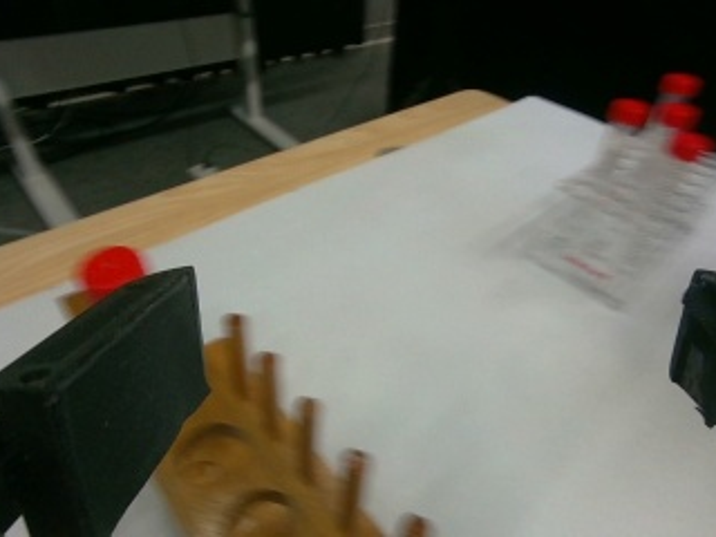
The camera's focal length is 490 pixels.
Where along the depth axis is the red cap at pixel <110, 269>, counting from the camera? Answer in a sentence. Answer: From the lens, the red cap at pixel <110, 269> is about 160 millimetres away.
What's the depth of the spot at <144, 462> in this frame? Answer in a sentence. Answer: The spot at <144, 462> lies at roughly 75 millimetres from the camera.
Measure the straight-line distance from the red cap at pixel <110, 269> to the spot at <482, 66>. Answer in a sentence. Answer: The spot at <482, 66> lies at a distance from the red cap at pixel <110, 269> of about 1477 millimetres.
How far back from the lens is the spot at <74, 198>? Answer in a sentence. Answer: The spot at <74, 198> appears at a camera distance of 1484 millimetres.
